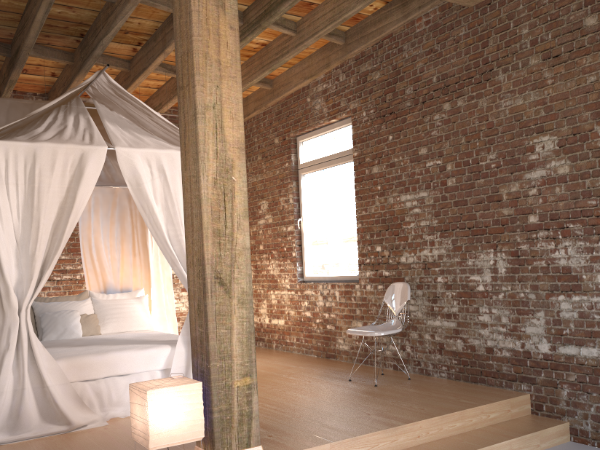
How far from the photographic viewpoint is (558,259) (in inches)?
183

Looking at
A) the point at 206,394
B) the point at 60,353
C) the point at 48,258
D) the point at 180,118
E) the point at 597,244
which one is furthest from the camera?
the point at 60,353

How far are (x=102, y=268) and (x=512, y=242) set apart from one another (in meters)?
4.42

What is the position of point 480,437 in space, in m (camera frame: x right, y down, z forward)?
(1.26, 1.48, 4.30)

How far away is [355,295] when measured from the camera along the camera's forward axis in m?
6.87

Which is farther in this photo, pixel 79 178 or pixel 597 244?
pixel 79 178

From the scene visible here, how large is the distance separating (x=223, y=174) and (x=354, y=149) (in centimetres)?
334

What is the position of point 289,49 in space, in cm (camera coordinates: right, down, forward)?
(-11, -178, 674)

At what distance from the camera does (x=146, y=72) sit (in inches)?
275

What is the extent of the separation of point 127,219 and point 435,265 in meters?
3.59

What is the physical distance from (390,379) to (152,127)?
3079 mm

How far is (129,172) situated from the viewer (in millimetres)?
5180

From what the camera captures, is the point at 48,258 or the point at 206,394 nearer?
the point at 206,394

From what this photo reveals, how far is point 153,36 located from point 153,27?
0.55ft

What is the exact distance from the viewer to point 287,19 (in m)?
6.53

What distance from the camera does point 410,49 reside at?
6.10 metres

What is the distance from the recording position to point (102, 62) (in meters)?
7.14

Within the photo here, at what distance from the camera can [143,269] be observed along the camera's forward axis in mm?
7480

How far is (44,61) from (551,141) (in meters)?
5.37

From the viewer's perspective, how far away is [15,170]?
4778mm

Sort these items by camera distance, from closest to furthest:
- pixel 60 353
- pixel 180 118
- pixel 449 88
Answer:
pixel 180 118, pixel 60 353, pixel 449 88

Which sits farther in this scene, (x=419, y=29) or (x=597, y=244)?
(x=419, y=29)

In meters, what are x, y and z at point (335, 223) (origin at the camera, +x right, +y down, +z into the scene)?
(0.41, -0.01, 7.36)
